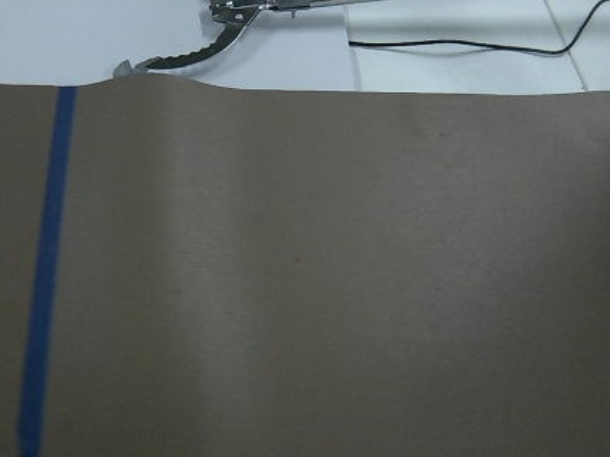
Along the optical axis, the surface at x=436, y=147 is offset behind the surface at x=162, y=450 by 0.11 metres.
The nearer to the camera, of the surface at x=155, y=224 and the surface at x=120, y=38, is the surface at x=155, y=224.
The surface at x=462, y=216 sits 0.36 metres from the camera.
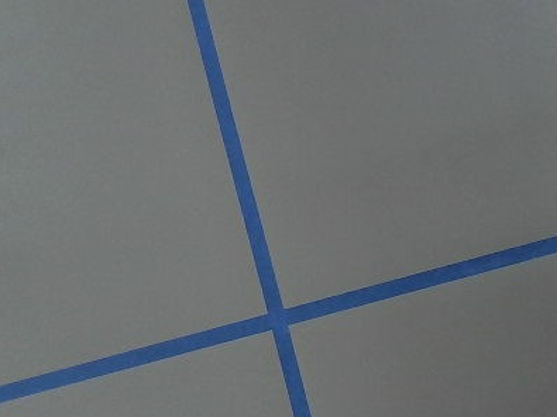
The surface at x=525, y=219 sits 0.39 metres from the camera.
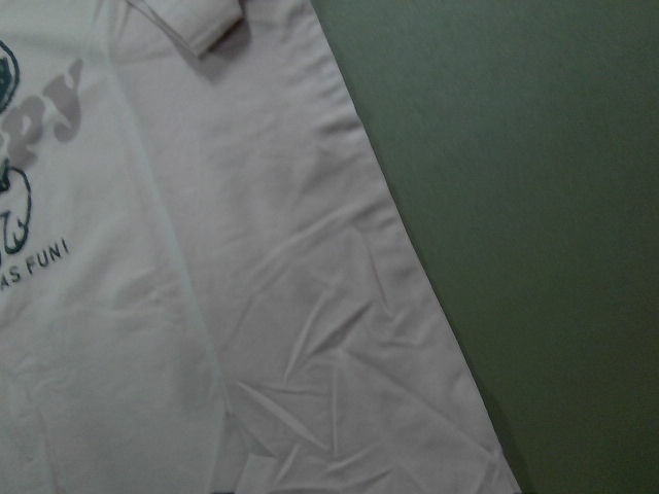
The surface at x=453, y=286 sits 0.20 metres from the camera.
